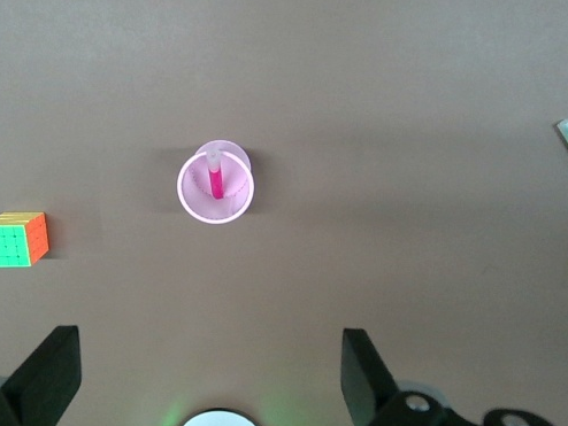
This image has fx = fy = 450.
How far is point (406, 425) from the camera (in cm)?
9.7
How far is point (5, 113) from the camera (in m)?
0.605
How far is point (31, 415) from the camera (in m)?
0.117
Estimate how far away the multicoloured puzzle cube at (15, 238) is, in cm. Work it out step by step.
Real size ~ 7.5 cm
Endpoints: (15, 213), (15, 266)
Apparent size = 266 - 213 = 53 px
Depth = focal length * real size / apparent size = 450 * 7.5 / 53 = 63.7 cm
